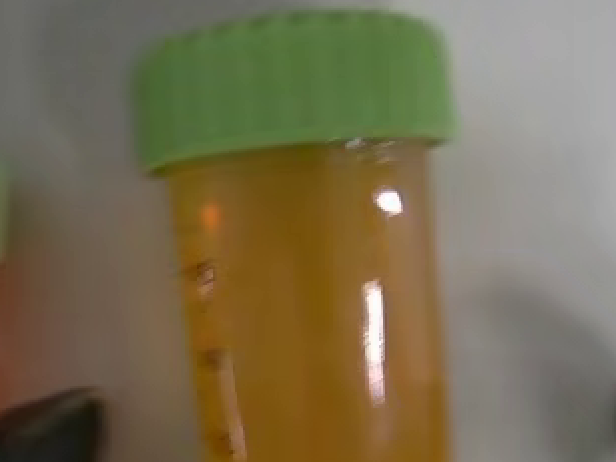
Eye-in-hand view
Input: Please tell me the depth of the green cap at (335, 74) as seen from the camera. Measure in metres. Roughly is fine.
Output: That's 0.08 m.
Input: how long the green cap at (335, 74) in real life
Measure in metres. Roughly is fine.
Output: It's about 0.03 m long.
